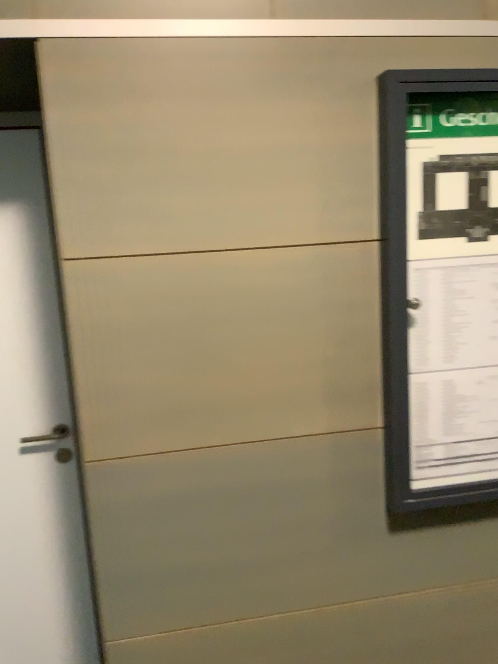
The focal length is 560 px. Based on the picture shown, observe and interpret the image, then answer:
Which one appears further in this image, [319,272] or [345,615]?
[345,615]

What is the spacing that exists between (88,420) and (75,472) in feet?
2.03

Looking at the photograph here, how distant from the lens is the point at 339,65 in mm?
1352

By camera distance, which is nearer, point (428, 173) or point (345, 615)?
point (428, 173)

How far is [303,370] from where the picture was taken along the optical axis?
146 centimetres

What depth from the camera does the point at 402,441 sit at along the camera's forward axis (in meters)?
1.47

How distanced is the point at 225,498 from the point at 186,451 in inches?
6.6

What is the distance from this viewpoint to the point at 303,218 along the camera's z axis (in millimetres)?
1396

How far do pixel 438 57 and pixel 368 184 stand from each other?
356 mm

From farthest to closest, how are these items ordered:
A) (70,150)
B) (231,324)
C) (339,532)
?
(339,532)
(231,324)
(70,150)

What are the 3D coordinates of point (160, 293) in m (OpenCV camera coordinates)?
(-0.21, -0.08, 1.37)

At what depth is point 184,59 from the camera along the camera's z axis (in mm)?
1294

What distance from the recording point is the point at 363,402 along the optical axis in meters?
1.49

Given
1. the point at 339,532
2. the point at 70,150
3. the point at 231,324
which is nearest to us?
the point at 70,150

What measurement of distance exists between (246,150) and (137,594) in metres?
1.18

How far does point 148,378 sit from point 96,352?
0.47 feet

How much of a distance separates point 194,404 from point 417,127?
898 millimetres

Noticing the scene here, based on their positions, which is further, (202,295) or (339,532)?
(339,532)

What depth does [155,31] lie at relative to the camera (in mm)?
1269

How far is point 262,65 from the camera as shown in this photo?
1.32 metres

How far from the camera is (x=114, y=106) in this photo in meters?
1.28

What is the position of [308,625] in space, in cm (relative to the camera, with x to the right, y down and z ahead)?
(17, 84, 157)

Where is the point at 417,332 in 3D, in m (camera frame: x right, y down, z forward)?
(0.45, 0.02, 1.48)
